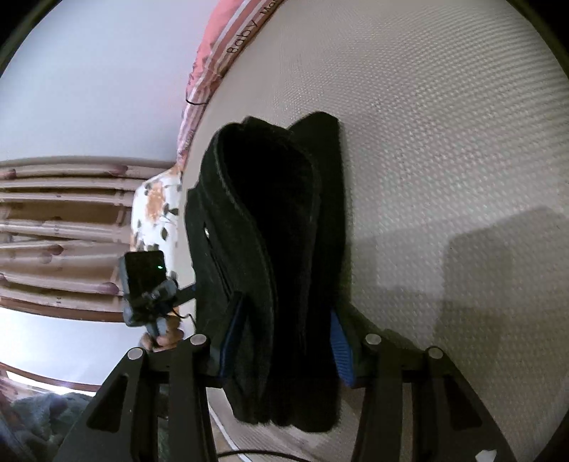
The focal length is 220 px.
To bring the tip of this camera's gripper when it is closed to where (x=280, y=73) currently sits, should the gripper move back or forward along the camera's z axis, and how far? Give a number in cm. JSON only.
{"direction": "forward", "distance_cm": 5.0}

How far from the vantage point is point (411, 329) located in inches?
3.00

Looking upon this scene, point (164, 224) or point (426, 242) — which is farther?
point (164, 224)

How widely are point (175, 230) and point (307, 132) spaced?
0.772 m

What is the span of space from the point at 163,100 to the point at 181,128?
0.854 feet

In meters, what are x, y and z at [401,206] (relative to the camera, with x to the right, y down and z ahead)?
(0.052, -0.015, 0.085)

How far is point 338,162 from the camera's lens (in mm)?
115

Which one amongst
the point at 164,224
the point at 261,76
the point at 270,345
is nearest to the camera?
the point at 270,345

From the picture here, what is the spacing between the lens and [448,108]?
6.1cm

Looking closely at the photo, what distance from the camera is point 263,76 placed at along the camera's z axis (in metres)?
0.212

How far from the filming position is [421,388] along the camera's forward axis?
52 mm

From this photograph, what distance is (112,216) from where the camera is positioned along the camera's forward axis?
0.981 meters

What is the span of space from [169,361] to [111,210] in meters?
1.331

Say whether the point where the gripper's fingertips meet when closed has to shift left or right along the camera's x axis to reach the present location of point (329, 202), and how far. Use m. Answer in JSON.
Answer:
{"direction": "right", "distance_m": 0.024}

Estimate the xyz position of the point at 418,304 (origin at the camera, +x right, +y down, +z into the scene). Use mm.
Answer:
(56, 26, 76)

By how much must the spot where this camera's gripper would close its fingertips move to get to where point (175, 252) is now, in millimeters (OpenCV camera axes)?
(-413, 10, 639)

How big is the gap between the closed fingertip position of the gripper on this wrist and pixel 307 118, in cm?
12.0

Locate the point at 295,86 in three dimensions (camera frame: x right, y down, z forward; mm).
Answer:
(11, -136, 158)

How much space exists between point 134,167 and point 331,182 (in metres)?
1.347

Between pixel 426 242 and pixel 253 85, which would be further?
pixel 253 85

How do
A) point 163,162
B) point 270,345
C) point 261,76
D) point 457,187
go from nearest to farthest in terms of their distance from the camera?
point 457,187, point 270,345, point 261,76, point 163,162

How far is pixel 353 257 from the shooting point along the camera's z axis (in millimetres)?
107

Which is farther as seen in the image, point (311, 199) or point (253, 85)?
point (253, 85)

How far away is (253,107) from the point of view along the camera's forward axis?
228 millimetres

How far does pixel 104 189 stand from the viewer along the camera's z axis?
0.924 m

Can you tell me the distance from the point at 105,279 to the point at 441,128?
1.439 metres
